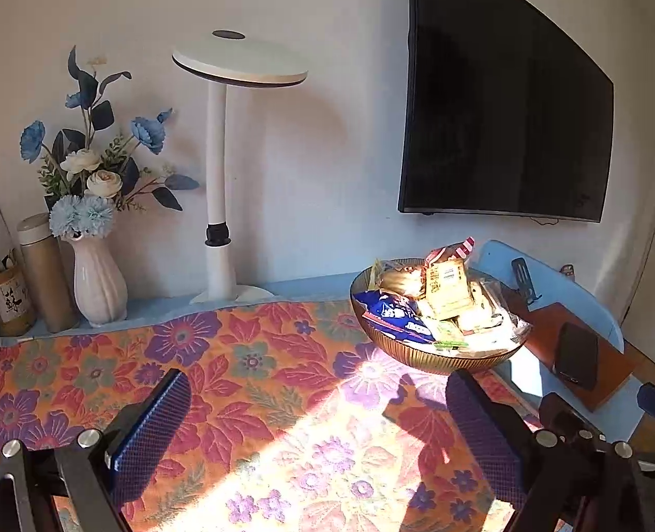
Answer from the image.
Locate a snack bowl with one point. Answer: x=439, y=360
Where in the image do you see the floral cloth, and how far from the camera (in centimeters)? Answer: x=234, y=408, 32.1 centimeters
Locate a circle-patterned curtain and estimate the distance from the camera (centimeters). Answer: This photo doesn't show any circle-patterned curtain.
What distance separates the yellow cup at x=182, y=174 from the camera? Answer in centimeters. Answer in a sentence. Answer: I don't see the yellow cup anywhere in the frame.
